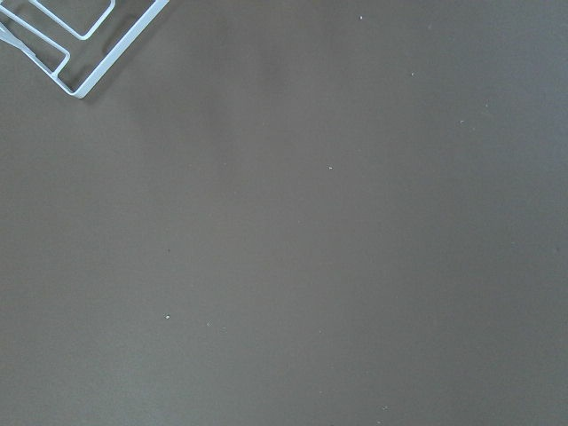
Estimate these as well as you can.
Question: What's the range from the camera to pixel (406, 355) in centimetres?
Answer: Roughly 37.7 centimetres from the viewpoint.

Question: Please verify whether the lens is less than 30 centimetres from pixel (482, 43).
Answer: no

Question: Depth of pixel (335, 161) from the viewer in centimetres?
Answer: About 36.5 centimetres.

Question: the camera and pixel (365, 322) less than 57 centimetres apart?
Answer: yes

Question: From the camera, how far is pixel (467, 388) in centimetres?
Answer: 37.8 centimetres from the camera.

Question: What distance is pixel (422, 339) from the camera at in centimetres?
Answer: It's about 37.5 centimetres away.

